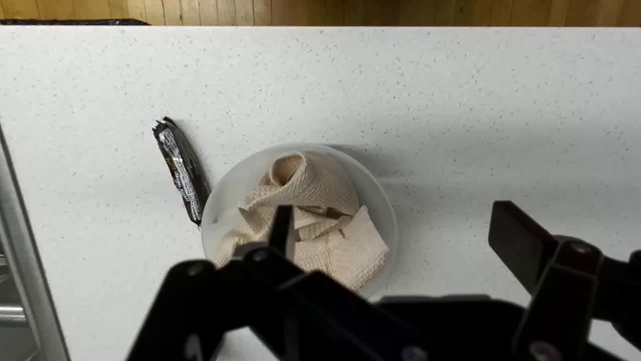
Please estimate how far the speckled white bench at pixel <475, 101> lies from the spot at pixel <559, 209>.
17.3 centimeters
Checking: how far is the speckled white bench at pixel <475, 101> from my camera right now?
40.2 centimeters
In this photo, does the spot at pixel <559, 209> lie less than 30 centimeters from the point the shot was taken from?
no
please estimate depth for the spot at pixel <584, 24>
121.8 centimeters
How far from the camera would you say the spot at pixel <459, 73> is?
39.3 centimeters
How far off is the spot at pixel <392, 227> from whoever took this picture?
38.1 centimeters
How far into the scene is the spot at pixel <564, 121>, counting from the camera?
40.7 centimeters
